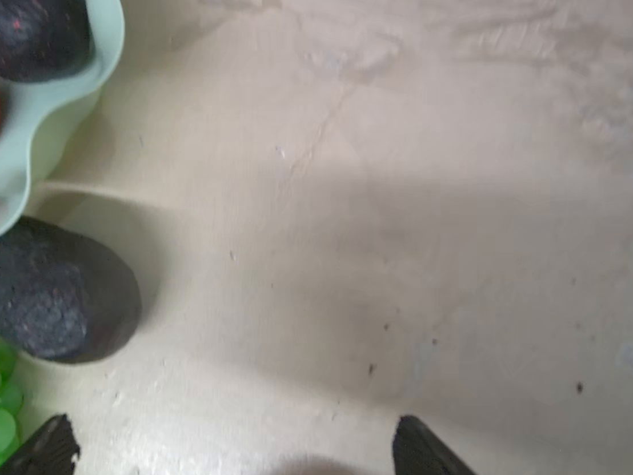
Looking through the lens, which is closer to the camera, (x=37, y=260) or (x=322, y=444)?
(x=37, y=260)

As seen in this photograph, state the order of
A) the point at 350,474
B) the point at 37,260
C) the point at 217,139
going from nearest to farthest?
1. the point at 37,260
2. the point at 350,474
3. the point at 217,139

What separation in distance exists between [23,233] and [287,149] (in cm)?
12.6

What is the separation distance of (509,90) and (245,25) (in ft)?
0.421

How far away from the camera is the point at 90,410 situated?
0.177m

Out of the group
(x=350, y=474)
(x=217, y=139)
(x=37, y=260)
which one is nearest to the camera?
(x=37, y=260)

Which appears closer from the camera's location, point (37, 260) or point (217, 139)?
point (37, 260)

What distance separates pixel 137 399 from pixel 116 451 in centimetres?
2.5

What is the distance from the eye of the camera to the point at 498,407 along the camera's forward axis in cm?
17.1

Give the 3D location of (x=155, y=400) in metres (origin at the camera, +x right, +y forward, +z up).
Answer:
(-0.078, 0.177, -0.074)

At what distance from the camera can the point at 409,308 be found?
0.582 ft

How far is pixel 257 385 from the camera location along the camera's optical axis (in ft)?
0.577

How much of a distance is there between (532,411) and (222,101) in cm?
18.3

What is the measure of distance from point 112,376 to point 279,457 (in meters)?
0.089

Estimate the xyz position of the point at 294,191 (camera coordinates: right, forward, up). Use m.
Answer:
(-0.012, 0.187, 0.021)

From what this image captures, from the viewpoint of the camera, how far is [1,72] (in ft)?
0.545

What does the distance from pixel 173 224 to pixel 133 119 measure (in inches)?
2.47

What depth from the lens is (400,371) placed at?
0.174m

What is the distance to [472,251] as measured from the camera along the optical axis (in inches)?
7.05

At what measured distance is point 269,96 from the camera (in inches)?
7.63

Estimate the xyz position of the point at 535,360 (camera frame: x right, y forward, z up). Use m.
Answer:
(0.081, 0.173, -0.044)

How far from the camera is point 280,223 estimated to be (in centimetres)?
18.5
